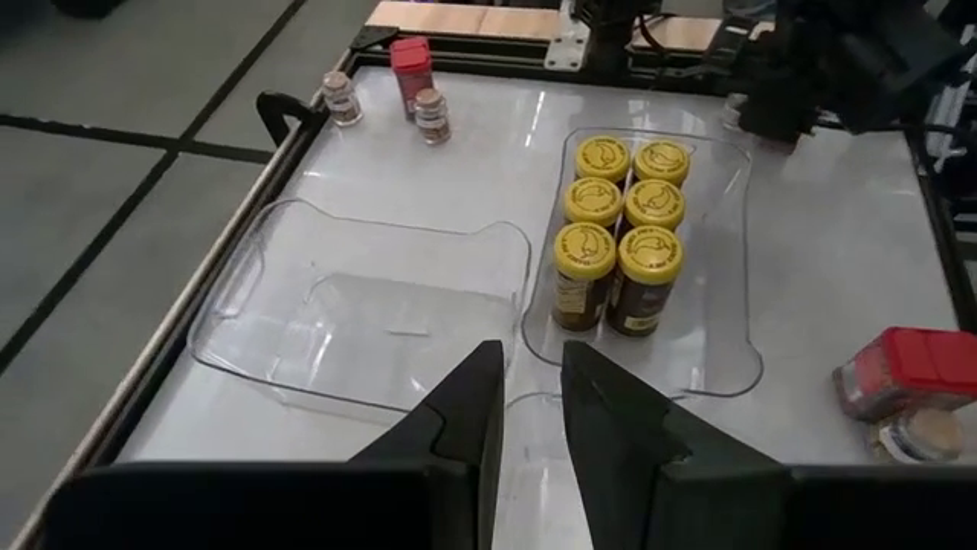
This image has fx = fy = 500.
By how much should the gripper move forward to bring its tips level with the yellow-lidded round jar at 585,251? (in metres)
roughly 0.279 metres
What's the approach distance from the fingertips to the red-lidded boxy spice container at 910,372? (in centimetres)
roughly 21.0 centimetres
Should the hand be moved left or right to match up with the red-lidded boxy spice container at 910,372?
right
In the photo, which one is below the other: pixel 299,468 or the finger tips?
pixel 299,468
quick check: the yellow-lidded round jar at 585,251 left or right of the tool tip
right
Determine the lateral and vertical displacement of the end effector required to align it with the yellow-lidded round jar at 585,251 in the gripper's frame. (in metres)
right: 0.063 metres, then down: 0.057 metres
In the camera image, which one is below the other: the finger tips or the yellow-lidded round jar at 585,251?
the finger tips
